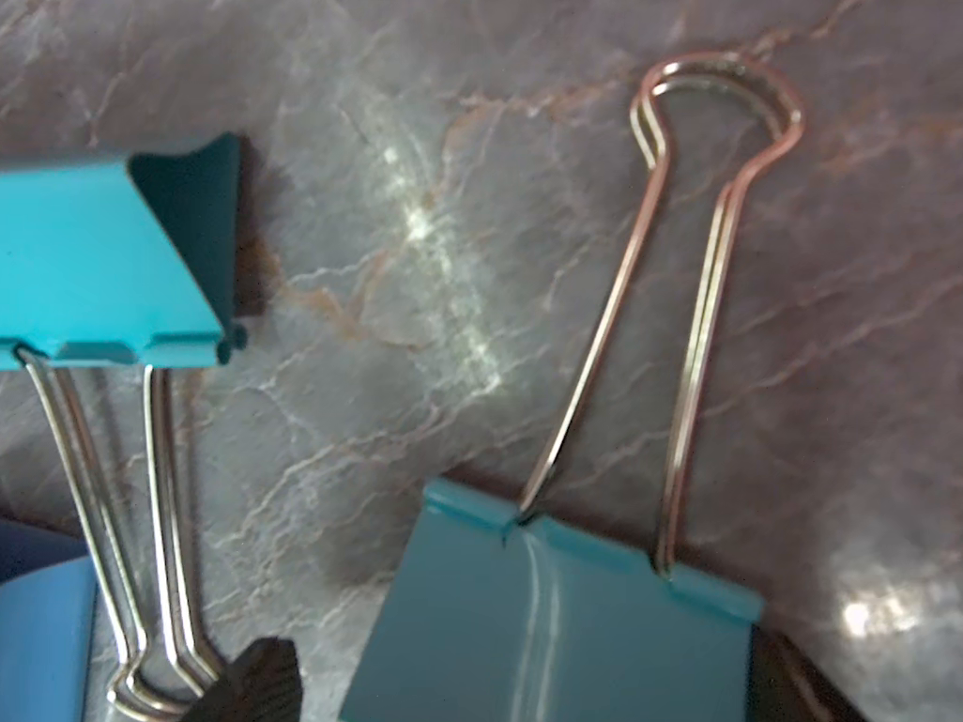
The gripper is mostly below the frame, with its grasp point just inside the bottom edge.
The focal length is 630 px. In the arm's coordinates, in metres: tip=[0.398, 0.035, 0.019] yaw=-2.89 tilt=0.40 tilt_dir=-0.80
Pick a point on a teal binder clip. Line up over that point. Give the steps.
Teal binder clip: at (546, 718)
Spot straight below the gripper: (512, 680)
Gap right in the picture ≈ 0.007 m
Gap up in the picture ≈ 0.003 m
Picture right, in the arm's axes = (cos(yaw), sin(yaw)) = (cos(-2.89), sin(-2.89)) = (-0.969, -0.249)
Picture up, in the arm's axes = (-sin(yaw), cos(yaw)) = (0.249, -0.969)
Move = gap right · picture right + gap up · picture up = 0.007 · (-0.969, -0.249) + 0.003 · (0.249, -0.969) = (-0.006, -0.005) m
Goal = tip + move = (0.398, 0.035) + (-0.006, -0.005) = (0.392, 0.030) m
Distance to move = √((-0.006)² + (-0.005)²) = 0.008 m
Already lined up (within 0.02 m)? 0.008 < 0.02, so yes
